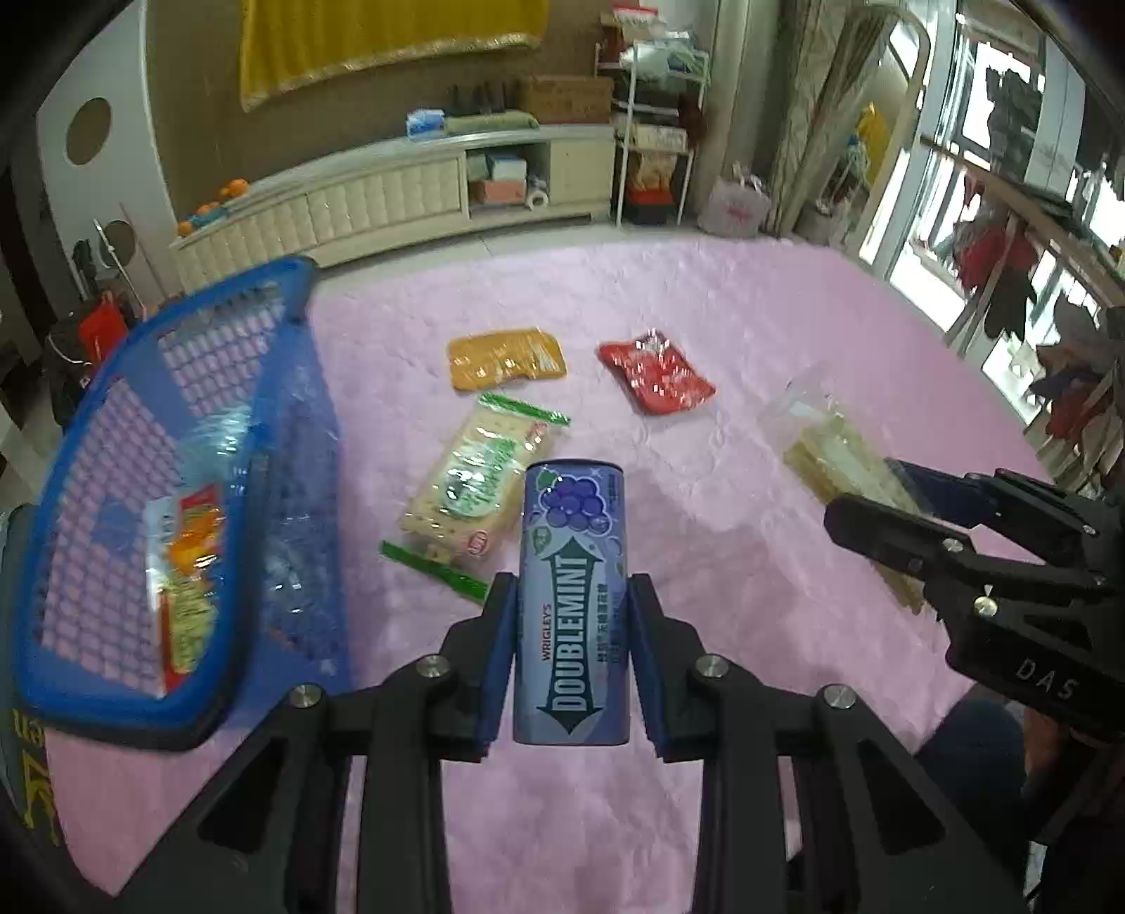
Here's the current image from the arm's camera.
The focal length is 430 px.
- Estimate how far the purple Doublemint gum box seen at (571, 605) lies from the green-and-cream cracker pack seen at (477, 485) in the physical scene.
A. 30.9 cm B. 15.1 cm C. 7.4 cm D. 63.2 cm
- B.
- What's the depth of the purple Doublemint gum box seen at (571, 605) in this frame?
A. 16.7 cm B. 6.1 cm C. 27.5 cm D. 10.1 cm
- D.
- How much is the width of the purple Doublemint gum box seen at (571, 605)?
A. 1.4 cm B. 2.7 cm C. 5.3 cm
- B.
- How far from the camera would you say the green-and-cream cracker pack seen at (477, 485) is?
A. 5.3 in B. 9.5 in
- B.
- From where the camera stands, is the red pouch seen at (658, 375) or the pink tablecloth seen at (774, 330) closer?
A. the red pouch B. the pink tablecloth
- A.
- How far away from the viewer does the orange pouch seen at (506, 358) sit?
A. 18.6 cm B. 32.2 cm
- B.
